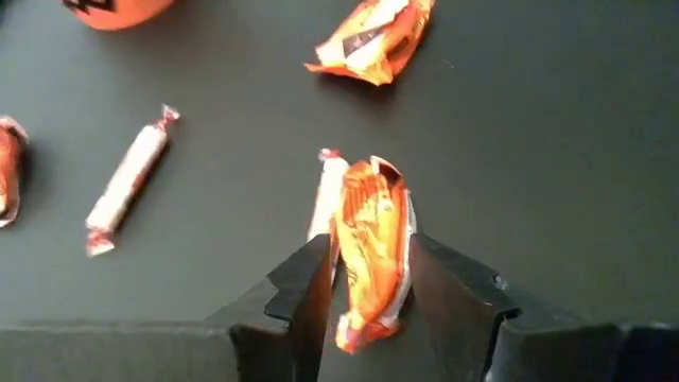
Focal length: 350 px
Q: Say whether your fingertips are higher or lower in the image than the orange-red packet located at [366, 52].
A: lower
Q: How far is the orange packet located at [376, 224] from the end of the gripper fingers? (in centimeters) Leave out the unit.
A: 2.4
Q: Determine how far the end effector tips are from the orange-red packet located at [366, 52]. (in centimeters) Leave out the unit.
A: 11.6
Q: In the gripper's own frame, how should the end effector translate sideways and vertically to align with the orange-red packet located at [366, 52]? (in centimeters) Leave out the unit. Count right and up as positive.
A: 0.2, 6.4
